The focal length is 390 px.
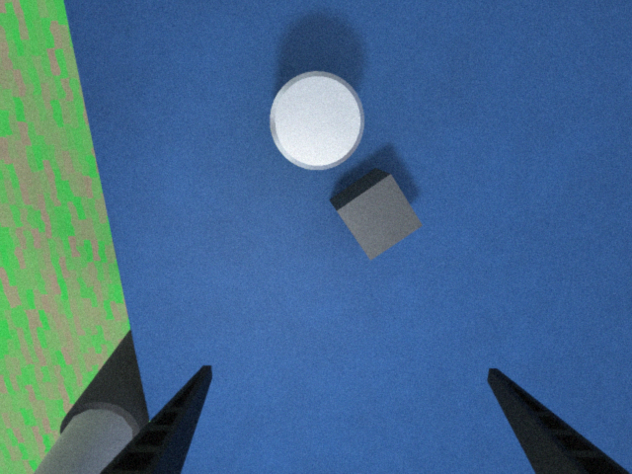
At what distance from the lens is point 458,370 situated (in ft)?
1.658

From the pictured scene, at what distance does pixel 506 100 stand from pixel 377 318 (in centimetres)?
28.2

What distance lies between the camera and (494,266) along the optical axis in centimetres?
47.1

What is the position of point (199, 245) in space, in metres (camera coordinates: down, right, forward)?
(0.009, -0.127, 0.432)

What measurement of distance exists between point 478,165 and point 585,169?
0.418ft

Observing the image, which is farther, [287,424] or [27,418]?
[27,418]

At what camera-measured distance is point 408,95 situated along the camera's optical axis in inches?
16.13

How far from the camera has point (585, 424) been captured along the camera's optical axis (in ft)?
1.796

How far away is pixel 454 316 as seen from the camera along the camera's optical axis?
48.4 centimetres

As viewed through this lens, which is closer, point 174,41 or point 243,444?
point 174,41

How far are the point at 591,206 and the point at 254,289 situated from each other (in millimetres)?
405

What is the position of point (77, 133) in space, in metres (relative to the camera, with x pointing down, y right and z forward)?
(-0.313, -0.724, 1.194)

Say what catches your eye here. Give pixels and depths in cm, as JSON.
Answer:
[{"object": "can", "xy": [317, 120], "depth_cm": 30.2}, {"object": "block", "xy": [376, 212], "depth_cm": 37.6}]

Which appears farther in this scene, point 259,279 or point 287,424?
point 287,424

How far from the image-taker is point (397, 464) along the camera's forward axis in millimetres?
536

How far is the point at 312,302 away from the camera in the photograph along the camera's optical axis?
1.515 feet

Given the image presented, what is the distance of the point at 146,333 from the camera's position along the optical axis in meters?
0.453

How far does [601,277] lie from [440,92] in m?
0.311
